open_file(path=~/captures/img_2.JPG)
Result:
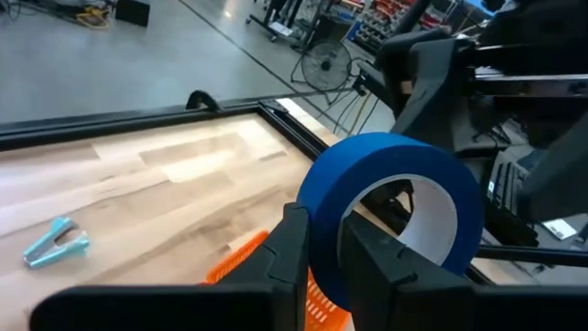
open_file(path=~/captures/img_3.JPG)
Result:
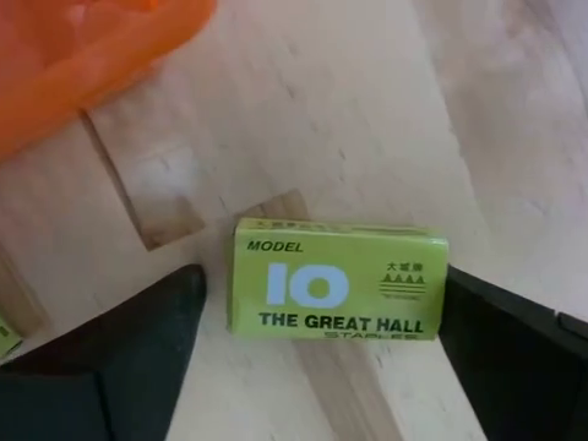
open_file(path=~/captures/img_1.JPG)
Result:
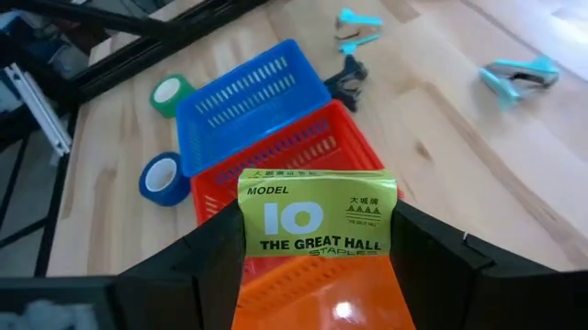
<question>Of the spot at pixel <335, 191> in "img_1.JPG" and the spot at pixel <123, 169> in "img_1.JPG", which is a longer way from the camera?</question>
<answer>The spot at pixel <123, 169> in "img_1.JPG"</answer>
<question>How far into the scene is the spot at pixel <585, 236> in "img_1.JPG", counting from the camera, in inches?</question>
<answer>8.0 inches</answer>
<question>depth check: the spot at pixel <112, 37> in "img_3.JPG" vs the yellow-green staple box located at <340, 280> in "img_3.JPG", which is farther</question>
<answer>The yellow-green staple box located at <340, 280> in "img_3.JPG"</answer>
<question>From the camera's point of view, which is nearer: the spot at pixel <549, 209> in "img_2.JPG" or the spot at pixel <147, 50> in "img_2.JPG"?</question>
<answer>The spot at pixel <549, 209> in "img_2.JPG"</answer>
